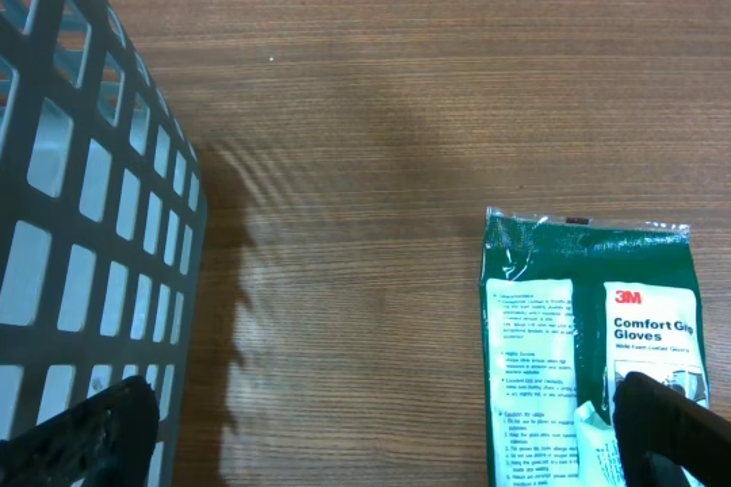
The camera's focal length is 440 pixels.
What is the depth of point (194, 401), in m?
0.264
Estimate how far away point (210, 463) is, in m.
0.255
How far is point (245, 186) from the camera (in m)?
0.303
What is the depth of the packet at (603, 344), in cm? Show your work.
True size ≈ 13.2 cm
Edges: (484, 349), (702, 341)
Size in the image = √((702 − 484)² + (349 − 341)²) = 218 px
Distance from the camera = focal length × true size ÷ size in the image = 440 × 13.2 ÷ 218 = 26.6 cm
